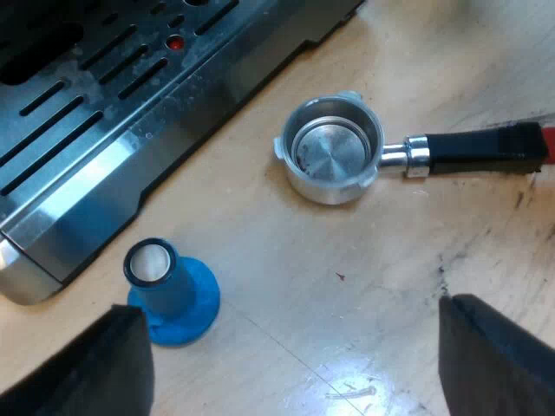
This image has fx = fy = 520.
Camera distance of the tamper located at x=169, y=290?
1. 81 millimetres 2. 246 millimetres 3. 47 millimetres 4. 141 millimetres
2
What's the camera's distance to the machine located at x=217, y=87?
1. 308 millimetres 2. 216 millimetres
1
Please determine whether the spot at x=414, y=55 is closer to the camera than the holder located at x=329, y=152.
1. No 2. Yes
1
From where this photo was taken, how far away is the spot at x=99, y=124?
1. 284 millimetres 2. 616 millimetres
1
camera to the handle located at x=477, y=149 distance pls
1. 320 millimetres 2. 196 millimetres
1
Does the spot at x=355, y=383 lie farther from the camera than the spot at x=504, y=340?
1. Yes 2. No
1
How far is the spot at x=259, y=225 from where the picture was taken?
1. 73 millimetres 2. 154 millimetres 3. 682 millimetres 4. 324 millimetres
4
